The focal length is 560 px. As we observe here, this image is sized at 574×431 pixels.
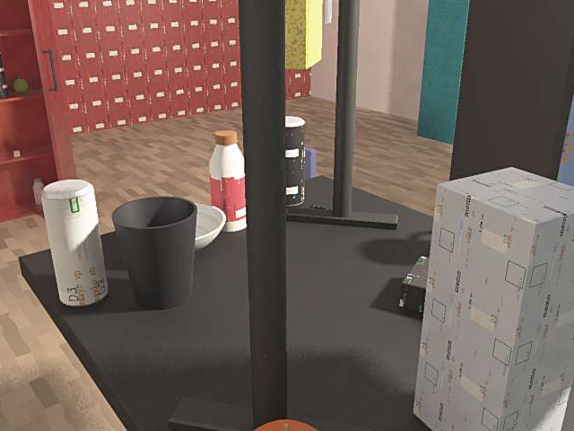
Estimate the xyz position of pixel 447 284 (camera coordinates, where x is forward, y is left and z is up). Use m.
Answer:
(0.400, -0.112, -0.048)

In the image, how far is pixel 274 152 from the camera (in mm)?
341

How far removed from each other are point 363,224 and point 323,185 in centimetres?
18.5

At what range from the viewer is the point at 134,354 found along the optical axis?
0.536 m

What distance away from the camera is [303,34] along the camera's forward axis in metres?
0.455

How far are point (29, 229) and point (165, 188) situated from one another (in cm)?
69.5

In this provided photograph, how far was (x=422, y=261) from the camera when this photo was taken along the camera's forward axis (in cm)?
64.8

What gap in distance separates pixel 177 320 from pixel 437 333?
0.285 meters

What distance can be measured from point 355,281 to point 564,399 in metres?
0.283

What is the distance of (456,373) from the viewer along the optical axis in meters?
0.410

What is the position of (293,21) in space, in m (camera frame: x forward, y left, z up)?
(0.453, -0.005, 0.156)

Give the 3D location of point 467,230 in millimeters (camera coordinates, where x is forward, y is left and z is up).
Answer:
(373, -118, -10)

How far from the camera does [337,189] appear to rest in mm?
800

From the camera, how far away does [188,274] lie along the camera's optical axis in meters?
0.612

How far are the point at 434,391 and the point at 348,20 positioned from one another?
46.9 centimetres

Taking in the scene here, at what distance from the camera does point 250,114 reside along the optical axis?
332 millimetres

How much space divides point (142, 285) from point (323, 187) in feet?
1.470

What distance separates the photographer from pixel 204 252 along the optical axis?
0.737 metres
